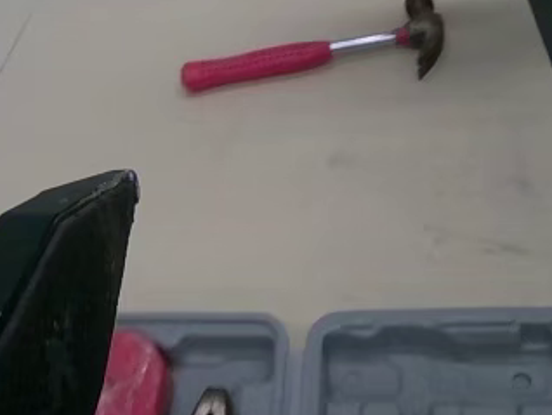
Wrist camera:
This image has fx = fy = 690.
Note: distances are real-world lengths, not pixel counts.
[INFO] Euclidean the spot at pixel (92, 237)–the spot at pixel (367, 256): 27.9 centimetres
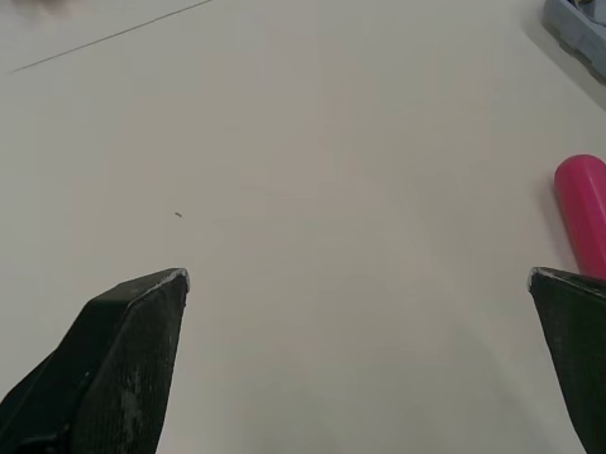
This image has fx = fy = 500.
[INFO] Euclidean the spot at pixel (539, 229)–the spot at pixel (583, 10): 14.7 centimetres
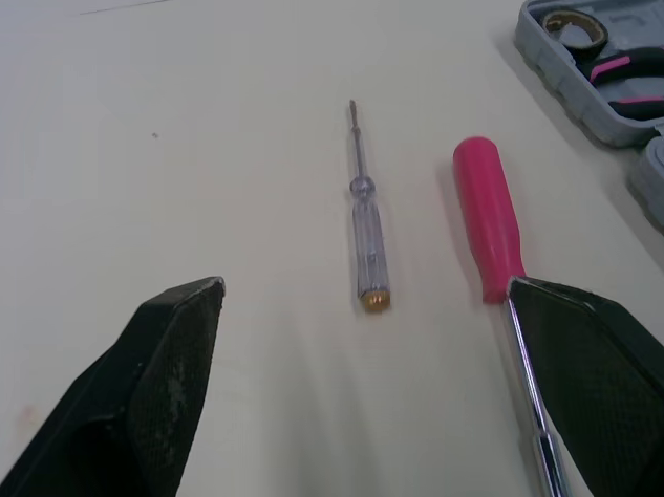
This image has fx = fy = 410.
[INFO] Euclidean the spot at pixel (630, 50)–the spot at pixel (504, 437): 23.3 centimetres
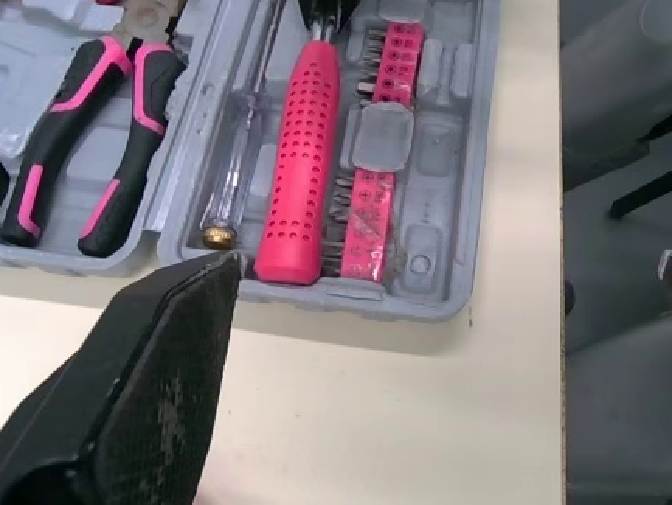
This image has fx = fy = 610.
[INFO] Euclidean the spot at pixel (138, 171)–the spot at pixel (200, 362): 18.2 centimetres
